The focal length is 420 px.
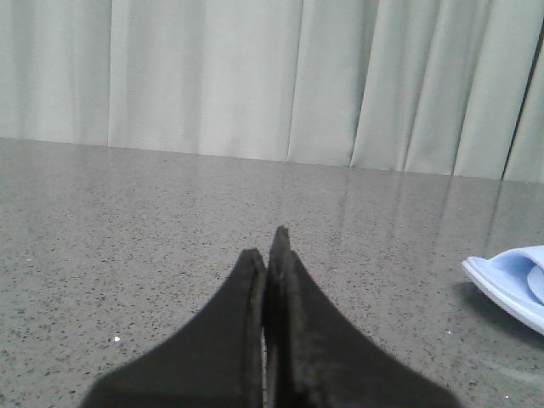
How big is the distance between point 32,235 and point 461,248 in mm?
429

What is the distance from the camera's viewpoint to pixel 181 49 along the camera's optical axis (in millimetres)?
700

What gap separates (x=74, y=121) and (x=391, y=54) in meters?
0.557

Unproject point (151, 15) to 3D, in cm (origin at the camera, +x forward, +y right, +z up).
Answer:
(68.2, -19.6, 27.5)

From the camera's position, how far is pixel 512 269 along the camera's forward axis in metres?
0.354

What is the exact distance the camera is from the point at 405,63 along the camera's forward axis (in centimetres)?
72.1

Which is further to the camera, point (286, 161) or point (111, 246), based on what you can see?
point (286, 161)

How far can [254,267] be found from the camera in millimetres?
110

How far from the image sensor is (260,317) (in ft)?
0.315

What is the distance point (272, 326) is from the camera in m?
0.106

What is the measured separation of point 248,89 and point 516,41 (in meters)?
0.468

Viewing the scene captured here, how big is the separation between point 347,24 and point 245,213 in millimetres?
401

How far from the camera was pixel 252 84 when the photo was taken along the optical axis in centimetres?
72.1

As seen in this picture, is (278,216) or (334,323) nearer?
(334,323)

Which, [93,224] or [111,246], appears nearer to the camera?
[111,246]

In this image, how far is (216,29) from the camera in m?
0.693

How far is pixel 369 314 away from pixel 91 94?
0.607 metres

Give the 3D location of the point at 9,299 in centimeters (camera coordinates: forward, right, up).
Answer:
(29.0, -18.1, -7.9)

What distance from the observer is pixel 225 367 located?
6.2cm

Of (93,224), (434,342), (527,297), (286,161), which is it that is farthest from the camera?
(286,161)

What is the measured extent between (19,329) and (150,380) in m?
0.255

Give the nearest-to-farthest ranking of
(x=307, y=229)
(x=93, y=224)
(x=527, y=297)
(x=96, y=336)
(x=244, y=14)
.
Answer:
(x=96, y=336), (x=527, y=297), (x=93, y=224), (x=307, y=229), (x=244, y=14)

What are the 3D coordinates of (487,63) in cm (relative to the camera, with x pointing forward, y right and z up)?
(73.8, 37.7, 21.4)
